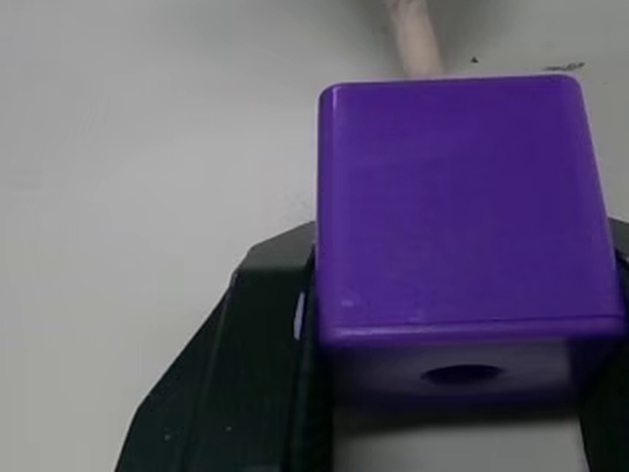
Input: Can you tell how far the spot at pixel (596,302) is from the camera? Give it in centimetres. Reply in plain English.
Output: The estimated depth of the spot at pixel (596,302) from the camera is 6.9 centimetres.
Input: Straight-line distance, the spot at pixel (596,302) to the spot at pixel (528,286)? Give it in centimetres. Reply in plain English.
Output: The segment joining the spot at pixel (596,302) and the spot at pixel (528,286) has a length of 0.6 centimetres.
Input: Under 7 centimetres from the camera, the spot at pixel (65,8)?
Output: No.
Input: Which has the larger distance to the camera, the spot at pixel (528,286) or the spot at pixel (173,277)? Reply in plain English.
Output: Between the spot at pixel (528,286) and the spot at pixel (173,277), the one lying at greater depth is the spot at pixel (173,277).
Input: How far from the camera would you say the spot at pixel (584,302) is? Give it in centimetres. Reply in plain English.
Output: The spot at pixel (584,302) sits 6.9 centimetres from the camera.
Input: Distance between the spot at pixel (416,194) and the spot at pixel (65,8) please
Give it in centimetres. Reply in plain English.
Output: The direct distance between the spot at pixel (416,194) and the spot at pixel (65,8) works out to 8.6 centimetres.
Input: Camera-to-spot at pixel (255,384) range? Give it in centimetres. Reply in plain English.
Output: In this image, the depth of the spot at pixel (255,384) is roughly 6.5 centimetres.
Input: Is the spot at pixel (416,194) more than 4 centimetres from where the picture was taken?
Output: Yes.
